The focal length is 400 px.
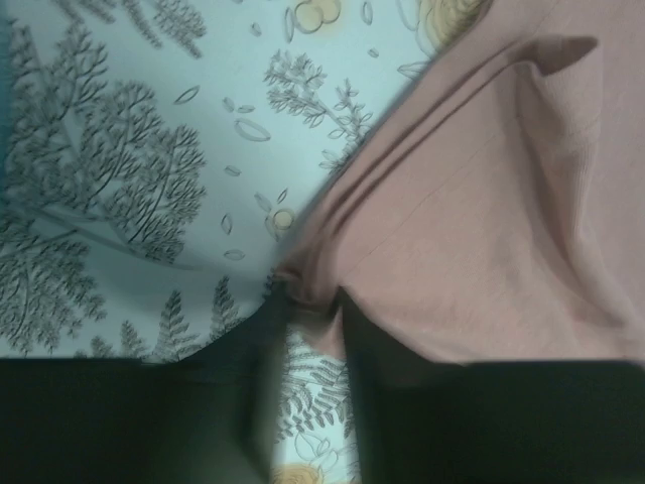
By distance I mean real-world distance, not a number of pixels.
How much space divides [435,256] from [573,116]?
2.71 inches

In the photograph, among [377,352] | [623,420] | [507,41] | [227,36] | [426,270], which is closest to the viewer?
[623,420]

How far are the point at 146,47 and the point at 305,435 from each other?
178 mm

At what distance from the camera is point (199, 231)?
13.2cm

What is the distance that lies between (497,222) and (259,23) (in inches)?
4.55

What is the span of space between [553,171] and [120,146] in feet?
0.502

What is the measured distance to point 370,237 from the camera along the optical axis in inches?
5.84

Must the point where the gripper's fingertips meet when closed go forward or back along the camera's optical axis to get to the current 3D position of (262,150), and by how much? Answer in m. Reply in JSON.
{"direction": "back", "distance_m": 0.024}

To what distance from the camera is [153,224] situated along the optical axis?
12.7 cm

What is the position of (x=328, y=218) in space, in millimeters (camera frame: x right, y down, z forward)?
(5, -10, 141)

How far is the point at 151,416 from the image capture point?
32 millimetres

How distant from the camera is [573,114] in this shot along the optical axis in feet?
0.446

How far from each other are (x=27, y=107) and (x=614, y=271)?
0.243 meters

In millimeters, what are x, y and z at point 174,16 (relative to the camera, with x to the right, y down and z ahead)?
(-37, -60, 103)

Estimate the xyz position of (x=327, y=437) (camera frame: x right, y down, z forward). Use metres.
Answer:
(0.006, 0.098, 0.201)

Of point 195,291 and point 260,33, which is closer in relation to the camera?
point 260,33

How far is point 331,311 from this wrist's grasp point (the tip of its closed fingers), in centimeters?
1.1

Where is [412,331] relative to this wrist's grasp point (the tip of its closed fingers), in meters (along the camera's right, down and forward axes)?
(0.045, 0.020, 0.025)

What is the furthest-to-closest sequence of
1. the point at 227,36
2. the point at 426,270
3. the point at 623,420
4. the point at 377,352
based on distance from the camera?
the point at 426,270, the point at 227,36, the point at 377,352, the point at 623,420

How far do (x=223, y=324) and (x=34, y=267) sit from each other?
64 millimetres

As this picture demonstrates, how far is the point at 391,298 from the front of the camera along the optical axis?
0.538 feet

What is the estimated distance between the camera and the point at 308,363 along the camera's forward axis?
0.569 feet

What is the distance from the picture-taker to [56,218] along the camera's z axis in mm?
118

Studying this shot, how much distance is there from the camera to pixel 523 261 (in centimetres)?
17.3

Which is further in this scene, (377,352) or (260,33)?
(260,33)

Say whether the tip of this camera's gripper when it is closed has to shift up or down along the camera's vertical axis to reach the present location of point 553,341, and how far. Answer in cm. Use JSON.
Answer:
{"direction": "down", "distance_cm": 3.1}
